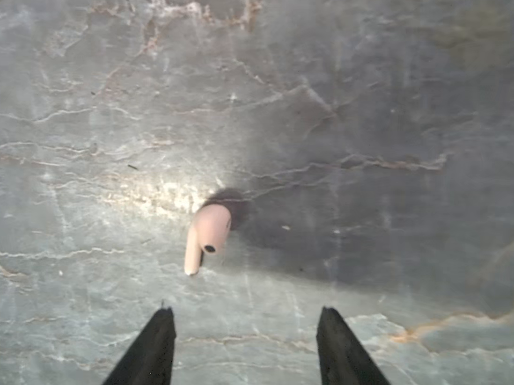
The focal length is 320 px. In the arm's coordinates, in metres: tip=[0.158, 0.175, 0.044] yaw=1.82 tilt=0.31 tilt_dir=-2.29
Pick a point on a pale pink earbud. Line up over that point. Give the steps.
Pale pink earbud: pixel (210, 224)
Where the gripper would land: (256, 262)
Error right in the picture ≈ -0.015 m
Error up in the picture ≈ 0.020 m
Picture right, in the arm's axes = (cos(yaw), sin(yaw)) = (cos(1.82), sin(1.82)) = (-0.247, 0.969)
Picture up, in the arm's axes = (-sin(yaw), cos(yaw)) = (-0.969, -0.247)
Move = error right × picture right + error up × picture up = -0.015 × (-0.247, 0.969) + 0.020 × (-0.969, -0.247) = (-0.016, -0.019) m
Goal = tip + move = (0.158, 0.175) + (-0.016, -0.019) = (0.142, 0.156) m
Length of the move = √((-0.016)² + (-0.019)²) = 0.025 m
Already lined up (within 0.02 m)? 0.025 ≥ 0.02, so no
